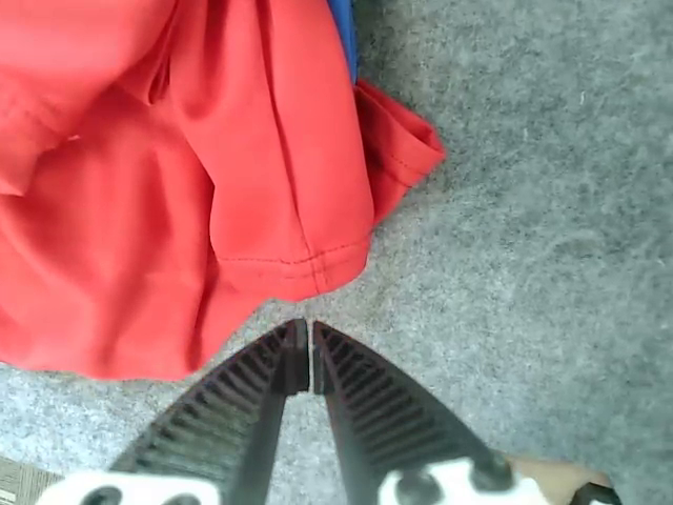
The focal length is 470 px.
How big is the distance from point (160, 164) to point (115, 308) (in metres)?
0.061

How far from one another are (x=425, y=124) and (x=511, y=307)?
0.290 ft

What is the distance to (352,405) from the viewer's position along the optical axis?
98 mm

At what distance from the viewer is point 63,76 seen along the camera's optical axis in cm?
11.5

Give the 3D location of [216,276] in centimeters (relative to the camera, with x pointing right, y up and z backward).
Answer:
(-5.2, -1.0, -20.8)

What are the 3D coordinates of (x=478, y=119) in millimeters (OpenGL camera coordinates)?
(59, 55, -195)

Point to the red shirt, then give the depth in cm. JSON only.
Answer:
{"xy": [179, 189], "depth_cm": 17.1}

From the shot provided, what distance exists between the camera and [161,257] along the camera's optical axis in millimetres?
187

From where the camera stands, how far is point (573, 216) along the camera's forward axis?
0.199 meters

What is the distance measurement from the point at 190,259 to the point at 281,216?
5.6cm

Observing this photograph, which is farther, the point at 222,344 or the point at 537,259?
the point at 222,344

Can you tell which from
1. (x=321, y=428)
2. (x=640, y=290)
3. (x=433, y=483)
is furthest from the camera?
(x=321, y=428)

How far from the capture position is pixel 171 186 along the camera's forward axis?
0.555 feet

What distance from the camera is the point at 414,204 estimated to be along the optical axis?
20.6 cm

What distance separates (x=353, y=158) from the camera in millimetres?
156

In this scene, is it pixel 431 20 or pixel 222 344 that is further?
pixel 222 344

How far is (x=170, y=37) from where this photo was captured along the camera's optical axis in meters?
0.135

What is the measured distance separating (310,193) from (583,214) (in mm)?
119
